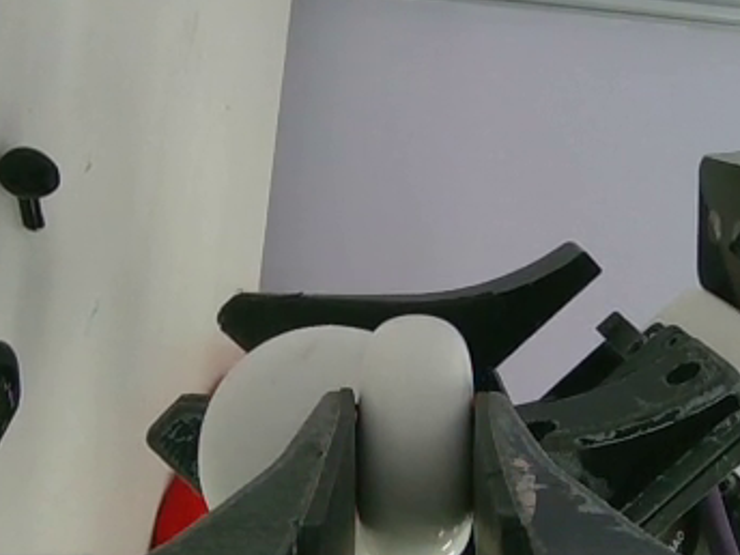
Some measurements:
Prompt: What depth would a depth sensor at the camera report for the point at [528, 371] in cm?
Response: 75.4

Prompt: Which one's nearer, the point at [196, 209] or the point at [315, 69]?
Response: point at [196, 209]

Prompt: Distance of the point at [69, 168] from the lens in cm?
Response: 29.9

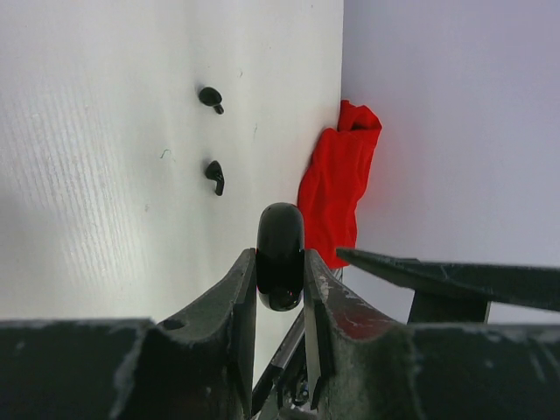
Prompt: What depth would a depth sensor at the camera report for the point at [316, 317] in cm?
Response: 7.8

Prompt: Which one's nearer, the point at [98, 24] or the point at [131, 145]?
Response: point at [98, 24]

Prompt: Distance of the point at [360, 178] from the lens in cm?
Response: 56.7

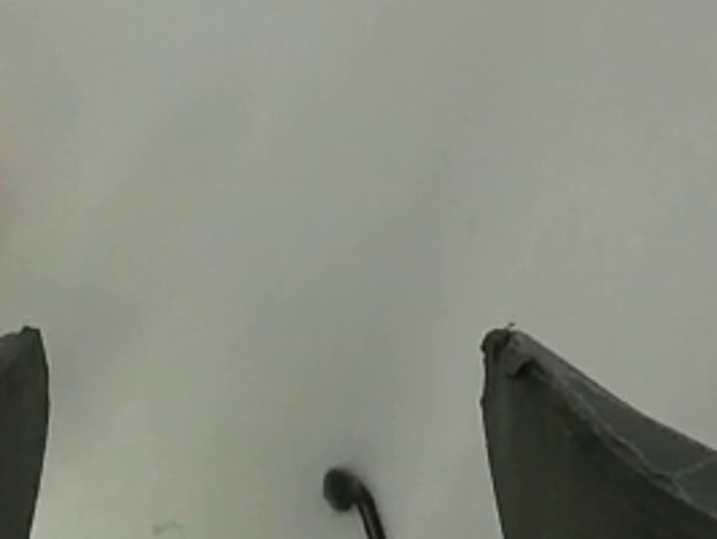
Prompt: What depth would a depth sensor at the camera report for the point at [683, 66] in cm?
Response: 43.0

Prompt: Which one's nearer, the point at [505, 446] or the point at [373, 410]?
Response: point at [505, 446]

Prompt: Distance of the point at [203, 36] from the lens in cm?
Response: 42.0

